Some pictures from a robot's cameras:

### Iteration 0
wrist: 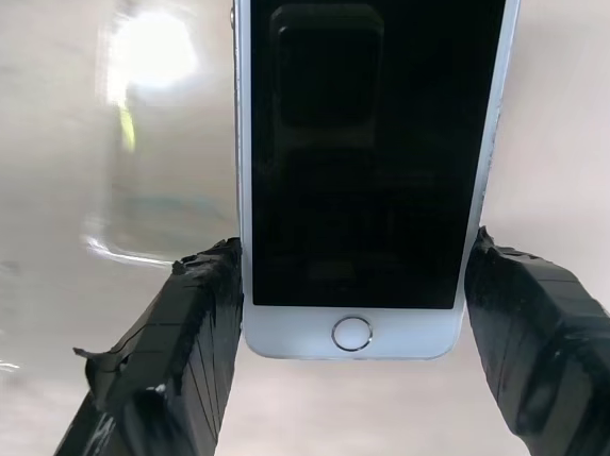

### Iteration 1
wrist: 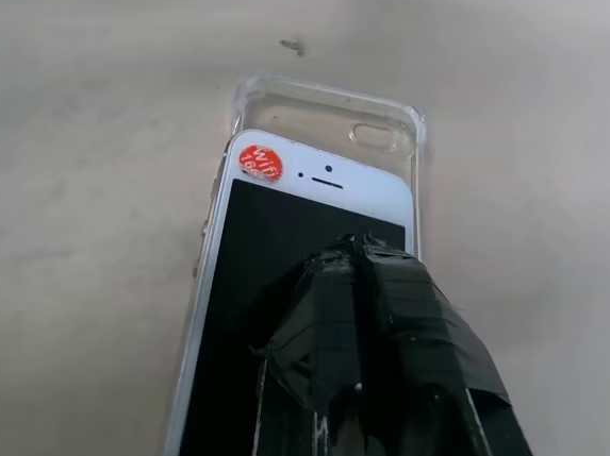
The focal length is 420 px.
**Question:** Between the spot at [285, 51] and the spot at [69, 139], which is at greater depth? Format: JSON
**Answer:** {"estimate": "spot at [285, 51]"}

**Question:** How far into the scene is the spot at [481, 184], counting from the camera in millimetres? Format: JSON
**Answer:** {"estimate_mm": 130}

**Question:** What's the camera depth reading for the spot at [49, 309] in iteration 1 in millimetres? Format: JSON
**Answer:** {"estimate_mm": 94}

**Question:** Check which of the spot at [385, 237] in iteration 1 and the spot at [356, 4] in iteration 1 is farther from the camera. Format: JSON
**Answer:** {"estimate": "spot at [356, 4] in iteration 1"}

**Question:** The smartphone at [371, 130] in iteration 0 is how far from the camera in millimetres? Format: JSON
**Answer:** {"estimate_mm": 81}

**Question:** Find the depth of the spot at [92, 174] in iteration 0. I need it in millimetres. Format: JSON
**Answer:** {"estimate_mm": 145}

